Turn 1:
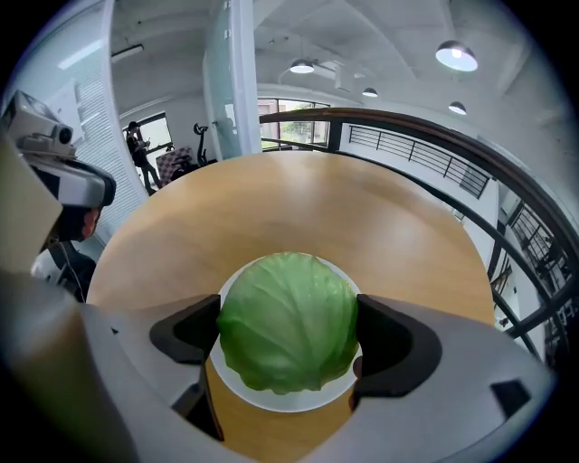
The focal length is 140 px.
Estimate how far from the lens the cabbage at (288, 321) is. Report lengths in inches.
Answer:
2.3 inches
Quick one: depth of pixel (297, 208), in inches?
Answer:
10.4 inches
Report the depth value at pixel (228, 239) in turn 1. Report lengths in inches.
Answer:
8.2 inches
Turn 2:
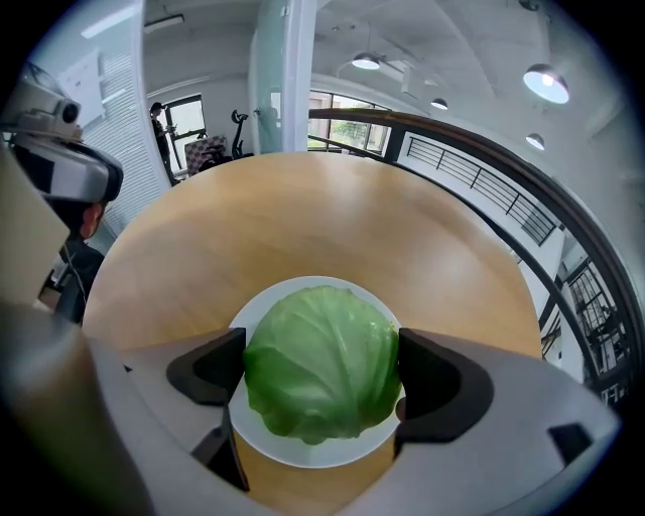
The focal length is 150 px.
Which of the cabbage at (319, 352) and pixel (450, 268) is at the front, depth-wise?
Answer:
the cabbage at (319, 352)
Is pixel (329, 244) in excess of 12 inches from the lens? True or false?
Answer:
false
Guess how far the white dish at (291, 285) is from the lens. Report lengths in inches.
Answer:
6.0 inches
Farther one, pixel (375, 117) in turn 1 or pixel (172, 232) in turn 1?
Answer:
pixel (375, 117) in turn 1
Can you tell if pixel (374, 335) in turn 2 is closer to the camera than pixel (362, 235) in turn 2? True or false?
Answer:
true
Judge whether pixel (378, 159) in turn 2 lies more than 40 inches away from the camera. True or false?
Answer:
false
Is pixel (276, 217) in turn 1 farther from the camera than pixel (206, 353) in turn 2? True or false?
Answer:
true
